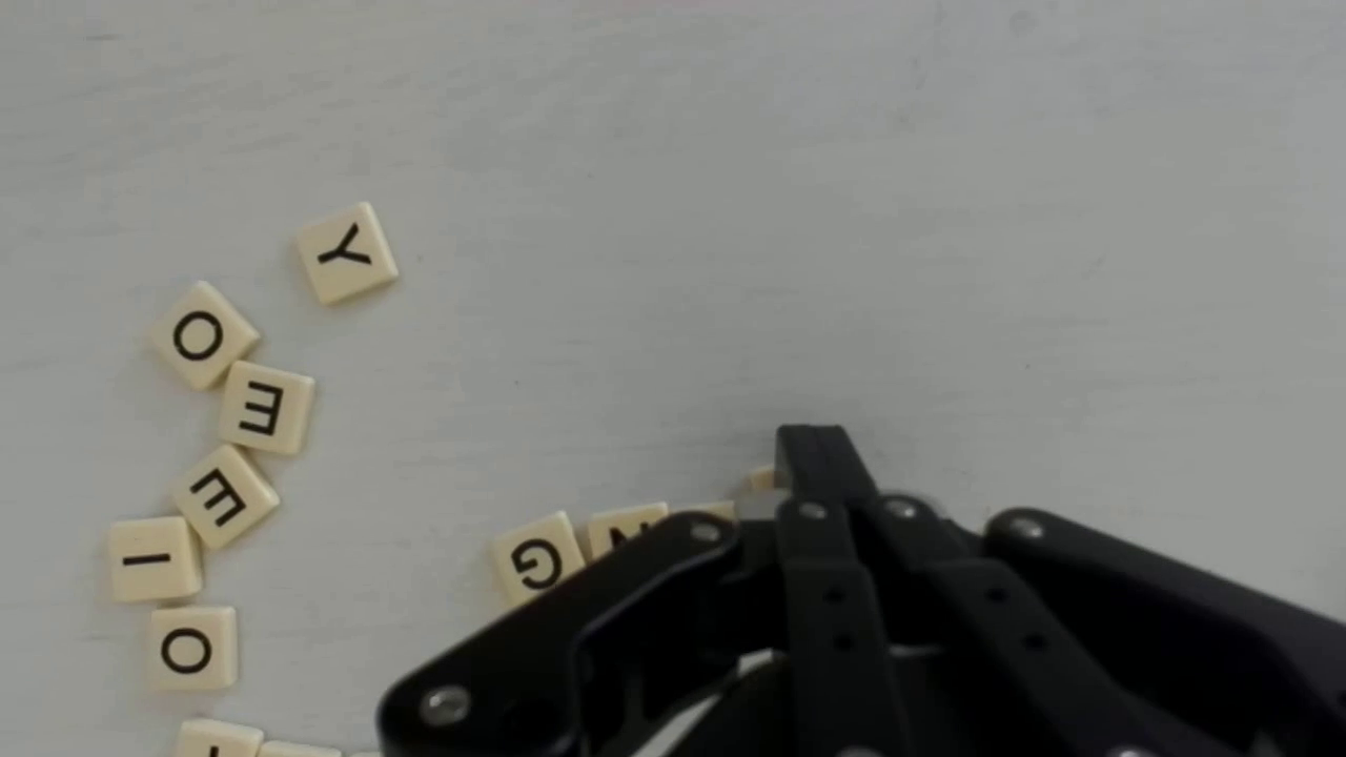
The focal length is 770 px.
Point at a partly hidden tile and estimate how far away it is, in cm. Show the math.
Location: (268, 395)
Opposite edges: (222, 398), (308, 419)
Size in pixels = √((308 - 222)² + (419 - 398)²) = 89 px
Actual size ≈ 2.0 cm
Distance = focal length · actual size / size in pixels = 770 · 2.0 / 89 = 17.3 cm
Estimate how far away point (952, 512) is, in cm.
18.0
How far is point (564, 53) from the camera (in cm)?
17.7
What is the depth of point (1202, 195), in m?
0.177
